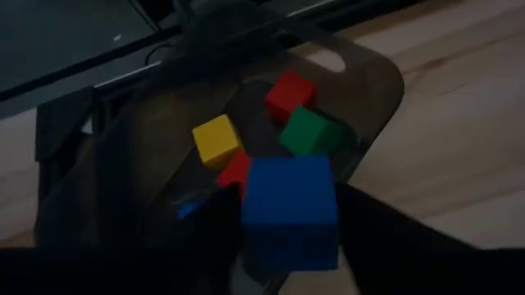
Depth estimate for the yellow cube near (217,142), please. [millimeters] 195
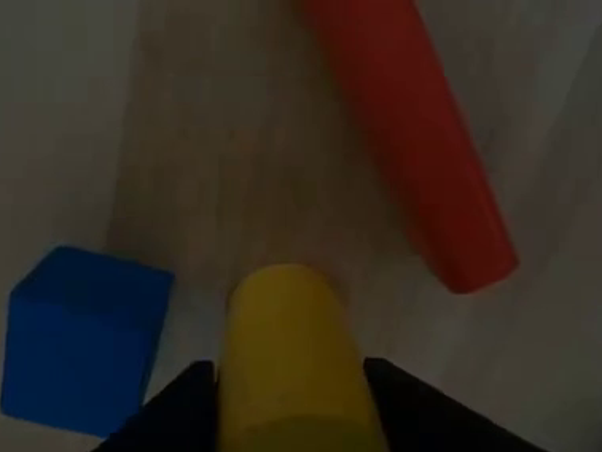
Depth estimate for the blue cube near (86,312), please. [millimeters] 99
